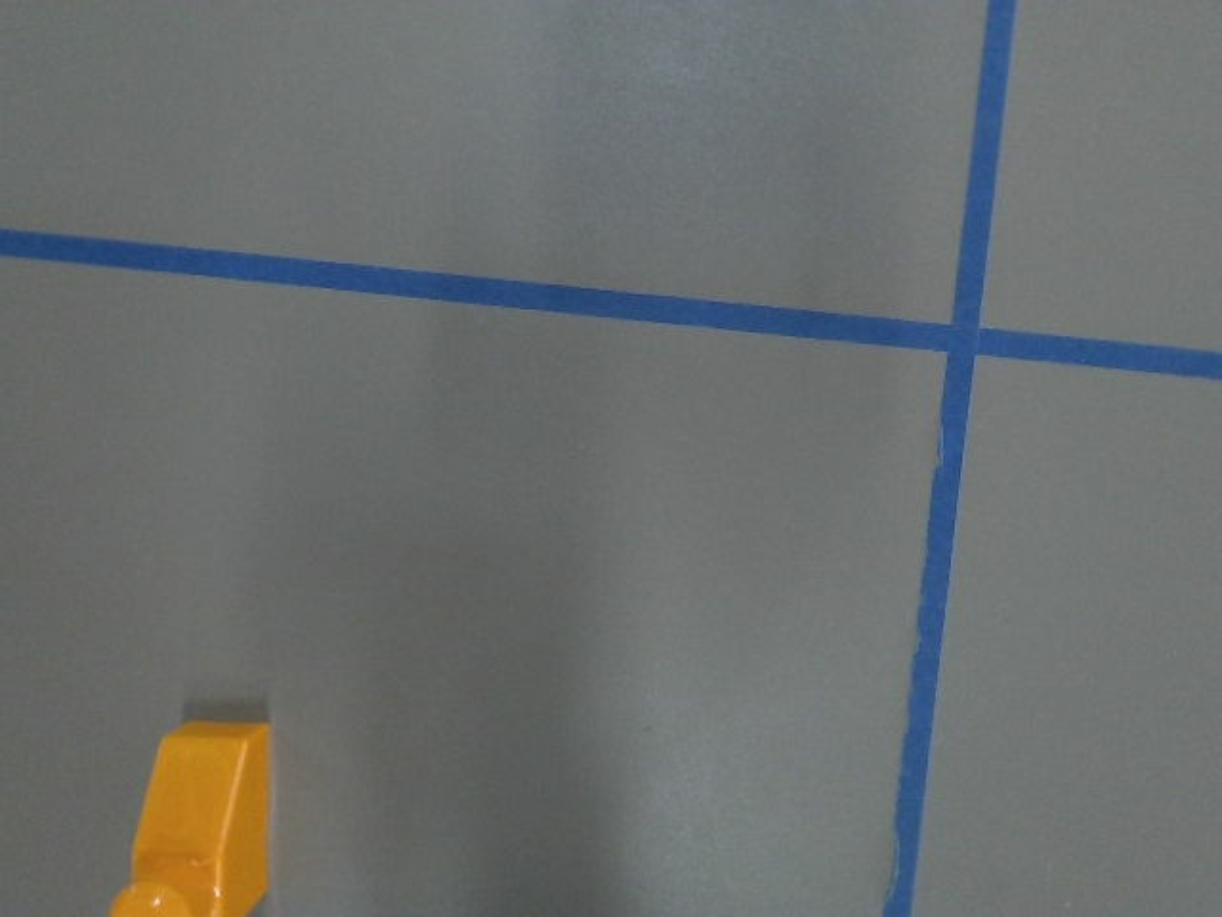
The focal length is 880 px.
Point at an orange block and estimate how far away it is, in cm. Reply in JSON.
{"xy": [201, 835], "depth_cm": 29.6}
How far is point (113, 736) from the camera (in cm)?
32.9
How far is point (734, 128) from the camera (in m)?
0.320
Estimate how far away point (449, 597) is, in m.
0.325
